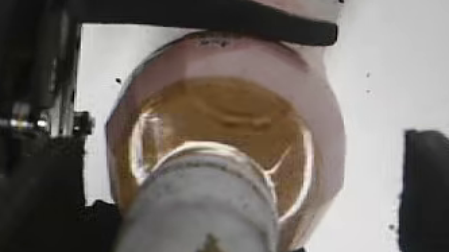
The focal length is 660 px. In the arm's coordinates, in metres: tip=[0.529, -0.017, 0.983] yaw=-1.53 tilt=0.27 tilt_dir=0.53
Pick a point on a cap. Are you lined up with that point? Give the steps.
Cap: at (197, 251)
Spot straight below the gripper: (249, 172)
Error right in the image ≈ -0.008 m
Error up in the image ≈ -0.011 m
Image right, in the arm's axes = (cos(yaw), sin(yaw)) = (cos(-1.53), sin(-1.53)) = (0.041, -0.999)
Image up, in the arm's axes = (-sin(yaw), cos(yaw)) = (0.999, 0.041)
Move = error right * image right + error up * image up = -0.008 * (0.041, -0.999) + (-0.011) * (0.999, 0.041) = (-0.011, 0.008) m
Goal = tip + move = (0.529, -0.017) + (-0.011, 0.008) = (0.518, -0.009) m
Distance to move = sqrt((-0.011)^2 + 0.008^2) = 0.014 m
Lined up (within 0.02 m)? 0.014 < 0.02, so yes
